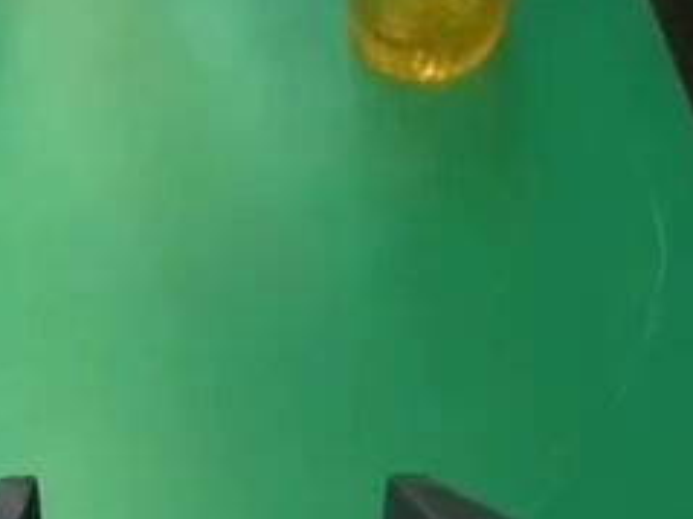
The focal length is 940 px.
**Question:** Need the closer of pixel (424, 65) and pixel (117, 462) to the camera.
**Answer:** I'd say pixel (117, 462).

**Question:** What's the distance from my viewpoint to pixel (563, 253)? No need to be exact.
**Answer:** About 370 mm.

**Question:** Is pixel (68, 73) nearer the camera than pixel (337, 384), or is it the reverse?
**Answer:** That's pixel (337, 384).

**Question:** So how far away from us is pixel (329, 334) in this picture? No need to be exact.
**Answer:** I'd say 354 mm.

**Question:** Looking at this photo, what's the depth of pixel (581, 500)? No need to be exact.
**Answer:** 325 mm.

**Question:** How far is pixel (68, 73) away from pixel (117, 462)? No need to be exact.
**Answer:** My estimate is 184 mm.

